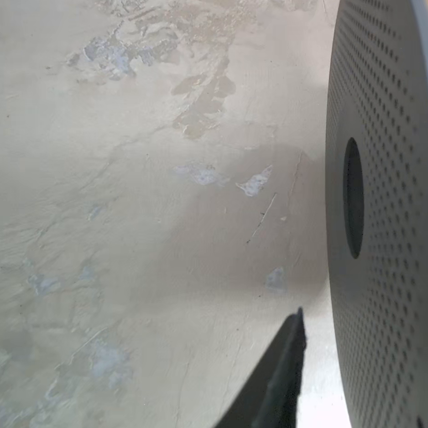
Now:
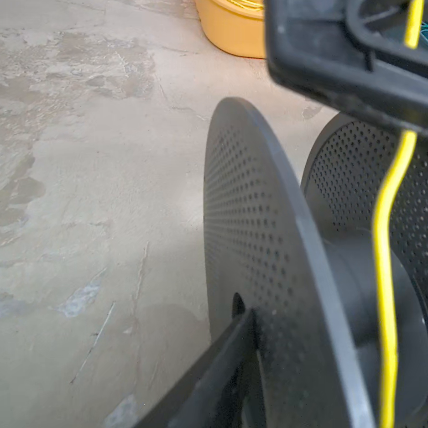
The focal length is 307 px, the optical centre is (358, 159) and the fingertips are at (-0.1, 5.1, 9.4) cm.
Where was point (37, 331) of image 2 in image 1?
[228, 199]
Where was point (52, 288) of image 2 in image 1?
[238, 170]
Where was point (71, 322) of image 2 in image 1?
[248, 200]
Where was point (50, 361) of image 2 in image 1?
[235, 223]
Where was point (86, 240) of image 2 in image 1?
[260, 138]
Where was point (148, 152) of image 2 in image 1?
[307, 68]
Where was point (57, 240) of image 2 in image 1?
[242, 133]
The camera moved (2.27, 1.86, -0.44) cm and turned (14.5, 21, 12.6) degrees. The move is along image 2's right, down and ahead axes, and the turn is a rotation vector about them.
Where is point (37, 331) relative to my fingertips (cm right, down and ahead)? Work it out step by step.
Match in image 1: (228, 199)
Lens distortion: small, but non-square pixels can throw off triangulation
Depth: about 17.6 cm
Right of the camera: about -18.4 cm
Down from the camera: about 9.3 cm
Offset = (right, down, depth) - fingertips = (-18.4, 9.3, 17.6) - (-0.1, 5.1, 9.4) = (-18.3, 4.2, 8.2) cm
Between the fingers? no
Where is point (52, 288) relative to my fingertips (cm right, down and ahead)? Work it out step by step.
Match in image 1: (238, 170)
Lens distortion: small
With the camera's turn undone = (238, 170) rotated by (-14.5, -21, -12.6) degrees = (82, 315)
Shift in x = 82 - 52 = 30 px
Pixels from centre = 82 - 358 = -276 px
Depth = (focal length * move right - pixels from centre * move ahead) / shift = (307 * 2.27 - (-276) * (-0.44)) / 30 = (696.89 - 121.44) / 30 = 575.45 / 30 = 19.2 cm
Right of the camera: about -19.1 cm
Down from the camera: about 7.6 cm
Offset = (right, down, depth) - fingertips = (-19.1, 7.6, 19.2) - (-0.1, 5.1, 9.4) = (-19.0, 2.5, 9.8) cm
Between the fingers? no
